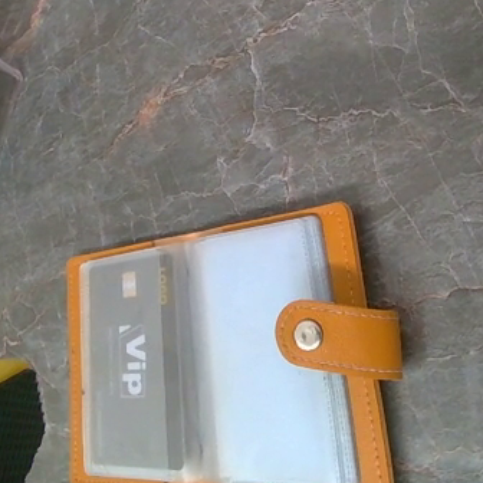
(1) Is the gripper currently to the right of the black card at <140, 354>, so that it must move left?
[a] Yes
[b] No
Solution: a
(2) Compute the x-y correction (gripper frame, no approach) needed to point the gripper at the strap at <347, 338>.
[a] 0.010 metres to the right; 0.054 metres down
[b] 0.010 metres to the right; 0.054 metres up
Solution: a
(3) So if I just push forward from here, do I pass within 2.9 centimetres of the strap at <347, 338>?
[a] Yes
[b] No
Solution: b
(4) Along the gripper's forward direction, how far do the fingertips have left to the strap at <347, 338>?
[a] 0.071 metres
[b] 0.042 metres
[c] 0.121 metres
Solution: a
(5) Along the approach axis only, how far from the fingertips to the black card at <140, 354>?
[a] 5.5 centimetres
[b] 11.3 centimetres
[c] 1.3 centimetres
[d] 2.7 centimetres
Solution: b
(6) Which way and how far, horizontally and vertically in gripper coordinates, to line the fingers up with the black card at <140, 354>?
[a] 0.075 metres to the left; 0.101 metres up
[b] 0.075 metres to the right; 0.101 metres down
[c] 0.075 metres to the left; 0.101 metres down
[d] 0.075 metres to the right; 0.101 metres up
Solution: c
